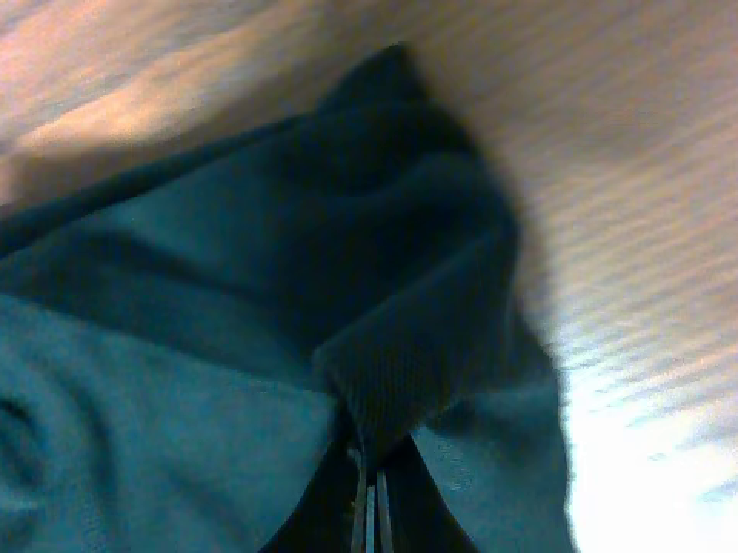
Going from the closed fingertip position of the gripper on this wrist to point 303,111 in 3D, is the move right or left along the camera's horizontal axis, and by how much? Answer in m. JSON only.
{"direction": "left", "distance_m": 0.019}

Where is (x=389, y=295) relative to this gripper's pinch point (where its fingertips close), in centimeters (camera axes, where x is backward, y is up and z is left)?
(-4.7, 2.9, -0.5)

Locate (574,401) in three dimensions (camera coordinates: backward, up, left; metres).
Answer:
(-0.158, -0.040, -0.065)

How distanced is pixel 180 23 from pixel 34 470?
0.158 m

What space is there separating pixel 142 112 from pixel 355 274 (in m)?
0.081

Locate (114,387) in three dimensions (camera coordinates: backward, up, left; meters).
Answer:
(-0.164, -0.037, 0.084)

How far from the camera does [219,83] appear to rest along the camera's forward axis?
145mm

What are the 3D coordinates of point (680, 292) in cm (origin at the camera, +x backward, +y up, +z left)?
(-14.5, -0.5, -9.1)

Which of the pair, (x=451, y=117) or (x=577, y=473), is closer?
(x=451, y=117)

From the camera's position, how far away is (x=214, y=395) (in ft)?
0.525

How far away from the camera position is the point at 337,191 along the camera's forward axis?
14.3 centimetres

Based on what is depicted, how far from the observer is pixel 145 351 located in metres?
0.158

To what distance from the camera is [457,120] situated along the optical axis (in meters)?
0.140

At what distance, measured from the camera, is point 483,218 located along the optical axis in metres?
0.141

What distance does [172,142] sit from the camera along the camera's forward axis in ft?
0.498

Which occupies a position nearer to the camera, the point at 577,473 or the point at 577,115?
the point at 577,115

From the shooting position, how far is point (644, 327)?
0.489 ft

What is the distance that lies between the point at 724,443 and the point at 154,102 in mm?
206

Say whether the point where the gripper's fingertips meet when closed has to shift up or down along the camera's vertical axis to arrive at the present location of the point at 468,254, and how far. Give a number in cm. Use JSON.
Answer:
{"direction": "up", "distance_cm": 4.1}

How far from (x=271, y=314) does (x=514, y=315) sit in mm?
74

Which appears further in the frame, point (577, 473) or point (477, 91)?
point (577, 473)

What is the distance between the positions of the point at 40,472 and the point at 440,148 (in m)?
0.175

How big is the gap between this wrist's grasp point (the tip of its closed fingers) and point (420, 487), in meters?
0.029

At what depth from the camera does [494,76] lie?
0.444ft

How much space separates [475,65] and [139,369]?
0.137 meters
